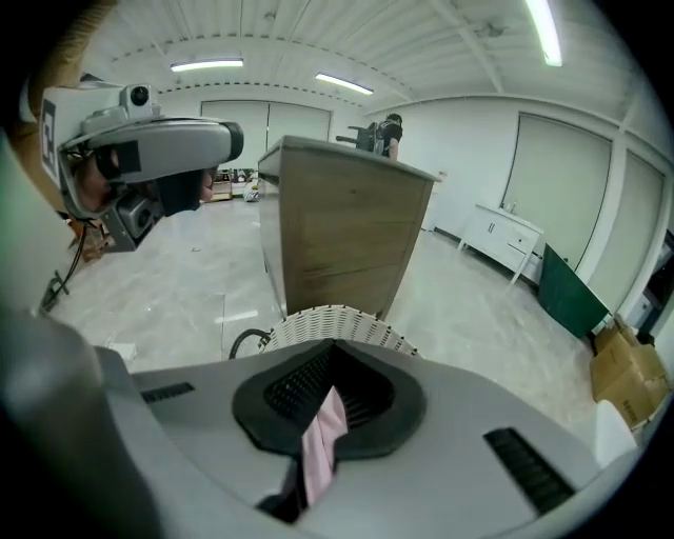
Locate a wooden cabinet with one point.
Answer:
(347, 232)
What's the camera's distance to pixel (335, 299)? (in m)
Answer:
0.480
